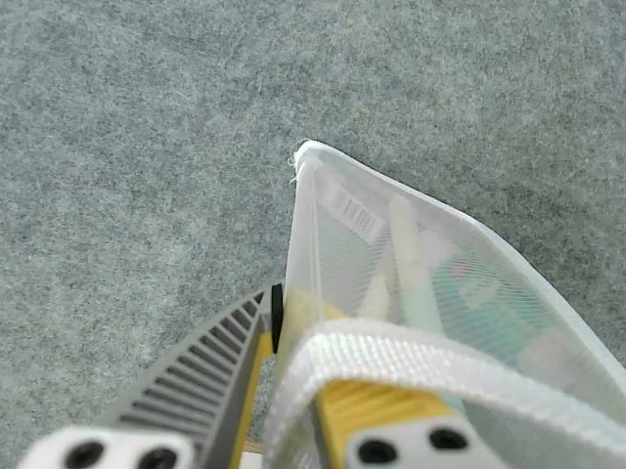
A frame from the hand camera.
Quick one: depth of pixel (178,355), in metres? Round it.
0.10
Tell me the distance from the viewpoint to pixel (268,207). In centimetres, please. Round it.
27
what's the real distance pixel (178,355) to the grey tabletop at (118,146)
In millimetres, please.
197
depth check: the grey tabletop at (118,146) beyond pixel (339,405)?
yes
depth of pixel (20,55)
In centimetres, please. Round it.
25
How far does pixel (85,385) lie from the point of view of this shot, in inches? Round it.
10
